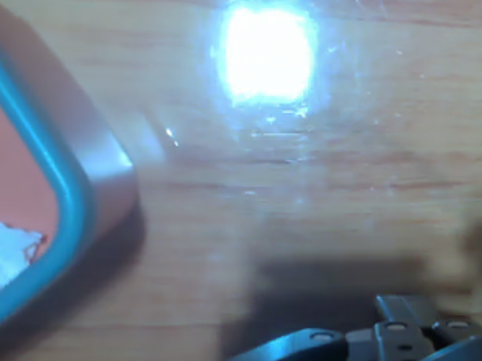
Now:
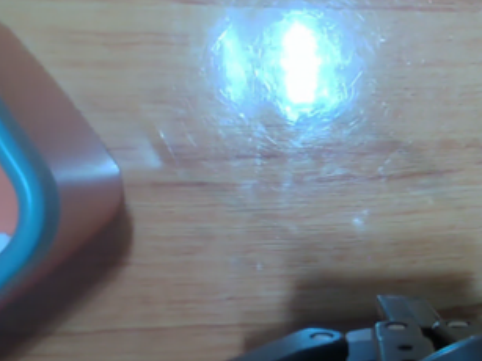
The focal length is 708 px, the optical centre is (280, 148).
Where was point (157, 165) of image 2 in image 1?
[172, 165]
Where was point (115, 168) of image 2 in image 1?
[130, 166]
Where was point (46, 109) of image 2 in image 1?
[71, 109]
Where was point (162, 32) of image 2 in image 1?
[182, 34]
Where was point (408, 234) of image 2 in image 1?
[416, 243]
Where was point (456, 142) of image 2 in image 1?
[466, 155]
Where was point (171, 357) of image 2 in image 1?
[180, 354]
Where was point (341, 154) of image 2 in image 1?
[354, 162]
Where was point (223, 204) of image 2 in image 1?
[236, 207]
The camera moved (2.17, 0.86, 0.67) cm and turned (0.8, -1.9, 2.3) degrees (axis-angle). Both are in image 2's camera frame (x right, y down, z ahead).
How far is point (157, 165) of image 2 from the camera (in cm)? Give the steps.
Same point in image 1: (172, 165)
Lens distortion: small
Without the rotation = (172, 165) rotated by (-0.8, 1.9, -2.3) degrees = (197, 179)
Shift in x = 197 - 157 = 40 px
Pixels from centre = 197 - 280 = -83 px
Depth = (focal length · move right - pixels from centre · move ahead) / shift = (708 · 2.17 - (-83) · 0.67) / 40 = (1536.36 - (-55.61)) / 40 = 1591.97 / 40 = 39.8 cm
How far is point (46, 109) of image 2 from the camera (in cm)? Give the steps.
Same point in image 1: (71, 109)
Lens distortion: small
Without the rotation = (71, 109) rotated by (-0.8, 1.9, -2.3) degrees = (95, 127)
Shift in x = 95 - 46 = 49 px
Pixels from centre = 95 - 280 = -185 px
Depth = (focal length · move right - pixels from centre · move ahead) / shift = (708 · 2.17 - (-185) · 0.67) / 49 = (1536.36 - (-123.95)) / 49 = 1660.31 / 49 = 33.9 cm
